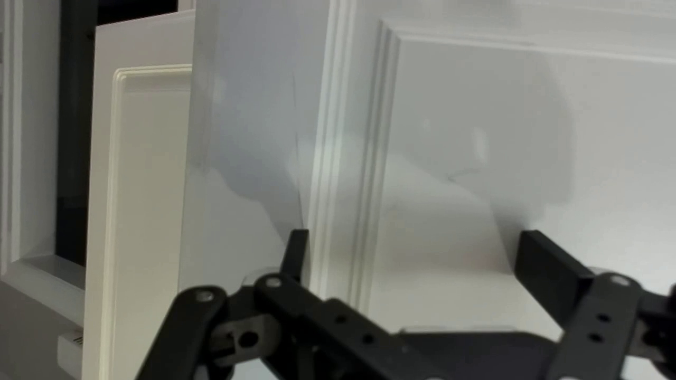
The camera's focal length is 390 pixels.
Query: For the point at x=304, y=176 and the point at x=524, y=351, whose distance to the camera is larger?
Result: The point at x=304, y=176 is deeper.
Query: distance from camera to the point at x=553, y=179?
Result: 15.3 cm from the camera.
Query: Tell me the distance from the camera to the point at x=338, y=362.
Result: About 8.3 cm.
Query: Which of the two, the point at x=348, y=322 or the point at x=562, y=165, is further from the camera?
Result: It would be the point at x=562, y=165.
Query: Quick one: depth of the point at x=408, y=291?
Result: Maybe 16.2 cm.
Query: Give me the direct distance from the point at x=553, y=179 to the point at x=524, y=351.
Result: roughly 8.8 cm
